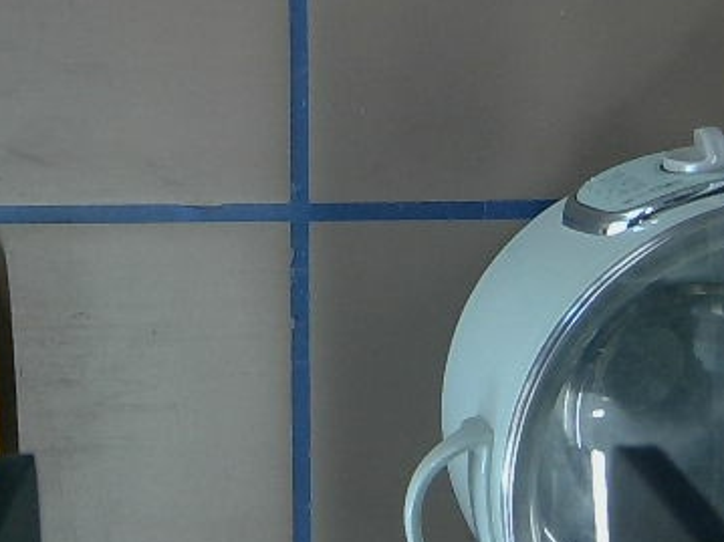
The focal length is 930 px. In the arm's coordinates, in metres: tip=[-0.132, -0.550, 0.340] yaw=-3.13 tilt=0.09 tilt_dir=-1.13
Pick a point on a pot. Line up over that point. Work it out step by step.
Pot: at (688, 307)
Going straight down, the gripper lands at: (290, 227)
Gap right in the picture: about 0.192 m
Gap up in the picture: about -0.035 m
Picture right, in the arm's axes = (cos(yaw), sin(yaw)) = (cos(-3.13), sin(-3.13)) = (-1.000, -0.012)
Picture up, in the arm's axes = (-sin(yaw), cos(yaw)) = (0.012, -1.000)
Move = gap right * picture right + gap up * picture up = 0.192 * (-1.000, -0.012) + (-0.035) * (0.012, -1.000) = (-0.192, 0.033) m
Target = tip + move = (-0.132, -0.550) + (-0.192, 0.033) = (-0.324, -0.517) m
Distance to move = sqrt((-0.192)^2 + 0.033^2) = 0.195 m
Lined up before moving (within 0.02 m)? 0.195 >= 0.02, so no
